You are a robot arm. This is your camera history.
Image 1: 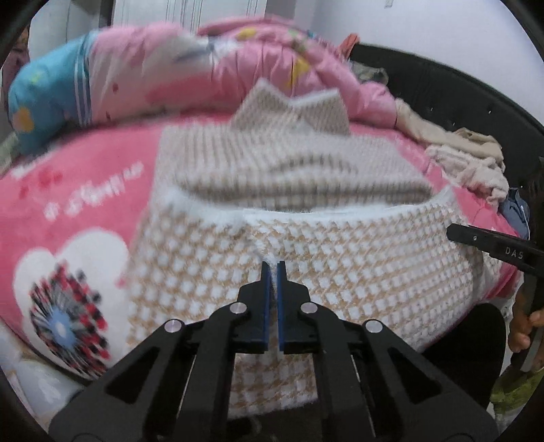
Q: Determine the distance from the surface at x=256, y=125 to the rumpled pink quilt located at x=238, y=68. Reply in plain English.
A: Close to 20.6 cm.
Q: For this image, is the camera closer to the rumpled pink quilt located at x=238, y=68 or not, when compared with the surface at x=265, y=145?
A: No
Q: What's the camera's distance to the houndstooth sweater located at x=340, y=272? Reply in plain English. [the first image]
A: The depth is 13.6 cm.
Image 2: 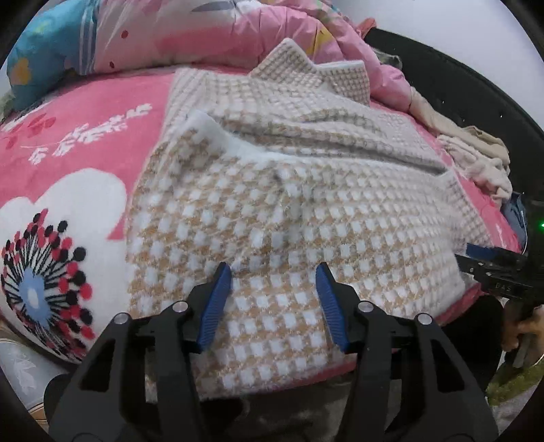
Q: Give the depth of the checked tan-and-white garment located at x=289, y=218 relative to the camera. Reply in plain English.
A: The checked tan-and-white garment located at x=289, y=218 sits about 12.4 cm away.
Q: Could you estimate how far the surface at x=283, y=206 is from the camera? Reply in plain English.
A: About 12.7 cm from the camera.
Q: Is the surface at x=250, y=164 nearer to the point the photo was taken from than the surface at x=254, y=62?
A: Yes
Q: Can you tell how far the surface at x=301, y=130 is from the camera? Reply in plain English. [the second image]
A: I'd estimate 17.3 cm.
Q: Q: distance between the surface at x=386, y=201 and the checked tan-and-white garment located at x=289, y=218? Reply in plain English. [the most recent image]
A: Just about 9.0 cm.
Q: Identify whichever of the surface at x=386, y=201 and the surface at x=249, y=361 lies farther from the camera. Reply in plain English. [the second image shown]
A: The surface at x=386, y=201 is further away.
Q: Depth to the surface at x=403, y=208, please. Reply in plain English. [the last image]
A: Approximately 15.5 cm.
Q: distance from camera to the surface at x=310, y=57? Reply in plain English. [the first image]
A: Depth: 46.4 cm.
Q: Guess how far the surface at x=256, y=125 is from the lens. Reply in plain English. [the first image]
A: The camera is 35.9 cm from the surface at x=256, y=125.
